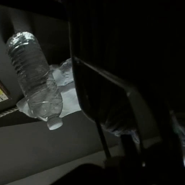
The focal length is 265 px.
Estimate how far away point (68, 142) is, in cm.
151.0
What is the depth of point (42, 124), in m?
1.457
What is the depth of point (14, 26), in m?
0.476
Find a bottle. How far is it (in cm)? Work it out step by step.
Pixel: (36, 78)
Opposite edges: (20, 87), (52, 74)
Apparent size = sqrt((52 - 20)^2 + (87 - 74)^2) = 35 px
Real size ≈ 6.5 cm
Distance = focal length * real size / apparent size = 265 * 6.5 / 35 = 49.2 cm
